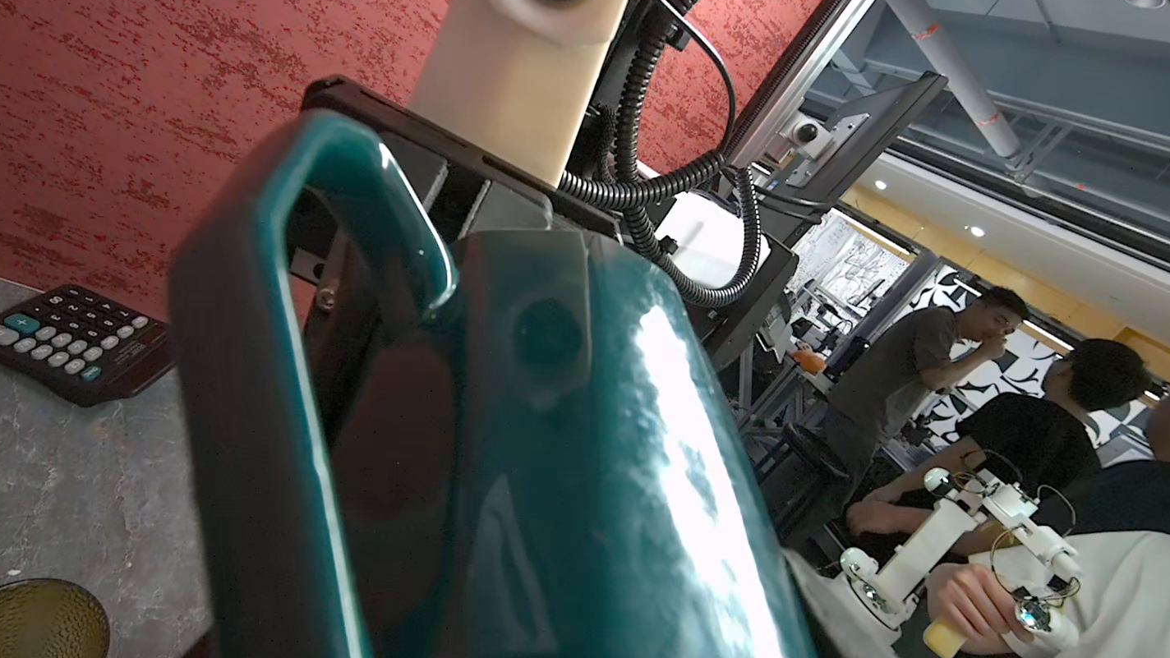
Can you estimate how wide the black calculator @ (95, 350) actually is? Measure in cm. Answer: 14 centimeters
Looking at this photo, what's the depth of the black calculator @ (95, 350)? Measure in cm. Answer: 51 centimeters
